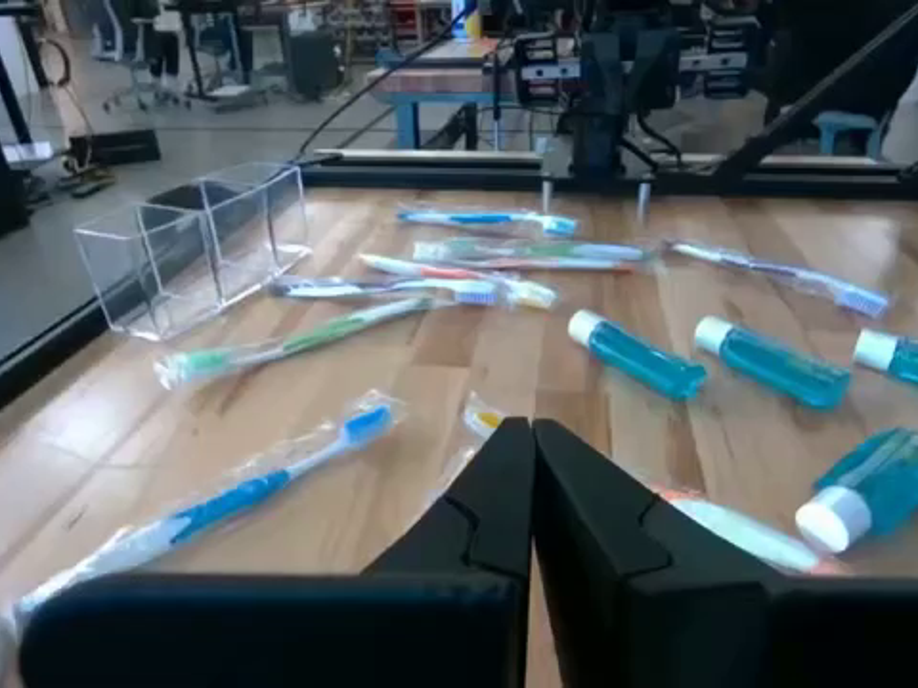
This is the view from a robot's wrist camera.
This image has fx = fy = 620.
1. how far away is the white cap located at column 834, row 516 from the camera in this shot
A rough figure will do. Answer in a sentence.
From where the picture was taken, the white cap located at column 834, row 516 is about 26 cm away.
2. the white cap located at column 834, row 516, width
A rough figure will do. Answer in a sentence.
The breadth of the white cap located at column 834, row 516 is about 3 cm.
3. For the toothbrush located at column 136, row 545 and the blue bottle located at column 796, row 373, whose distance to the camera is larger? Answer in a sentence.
As for the toothbrush located at column 136, row 545 and the blue bottle located at column 796, row 373, the farther away is the blue bottle.
